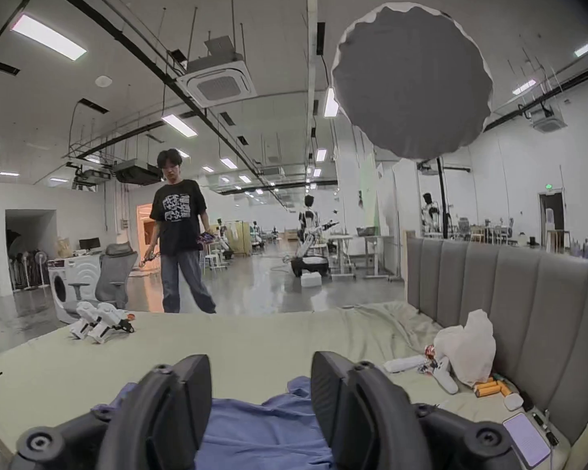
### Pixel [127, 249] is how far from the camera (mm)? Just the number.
1980

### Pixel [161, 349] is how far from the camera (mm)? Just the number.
735

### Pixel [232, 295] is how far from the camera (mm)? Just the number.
3394

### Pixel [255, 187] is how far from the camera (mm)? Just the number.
7799

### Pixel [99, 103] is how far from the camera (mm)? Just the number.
4153

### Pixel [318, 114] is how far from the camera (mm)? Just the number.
6559

